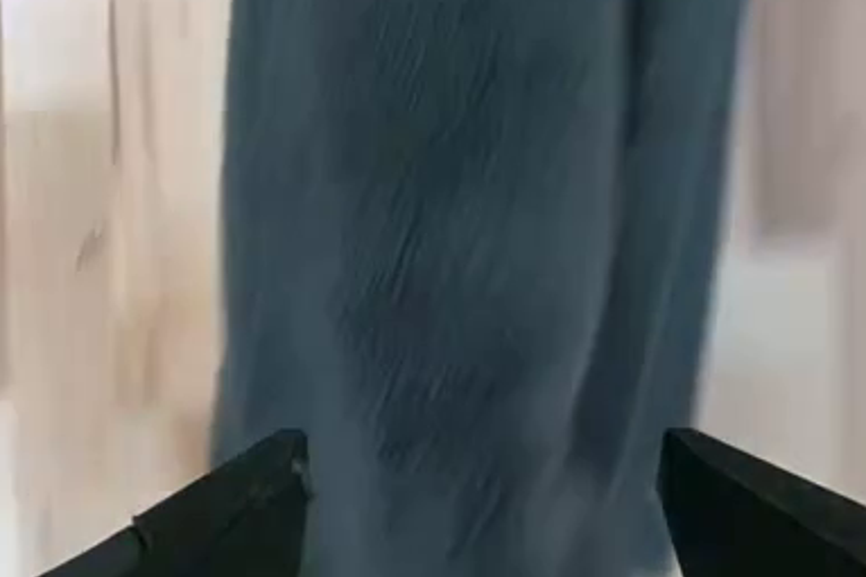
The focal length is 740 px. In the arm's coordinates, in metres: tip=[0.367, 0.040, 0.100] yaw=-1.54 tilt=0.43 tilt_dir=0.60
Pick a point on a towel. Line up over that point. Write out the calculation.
Towel: pixel (480, 73)
Going straight down, the gripper lands at: (547, 405)
Error right in the image ≈ -0.019 m
Error up in the image ≈ 0.097 m
Image right, in the arm's axes = (cos(yaw), sin(yaw)) = (cos(-1.54), sin(-1.54)) = (0.031, -1.000)
Image up, in the arm's axes = (-sin(yaw), cos(yaw)) = (1.000, 0.031)
Move = error right × image right + error up × image up = -0.019 × (0.031, -1.000) + 0.097 × (1.000, 0.031) = (0.096, 0.022) m
Target = tip + move = (0.367, 0.040) + (0.096, 0.022) = (0.463, 0.062) m
Distance to move = √(0.096² + 0.022²) = 0.098 m
Lined up before moving (within 0.02 m)? 0.098 ≥ 0.02, so no
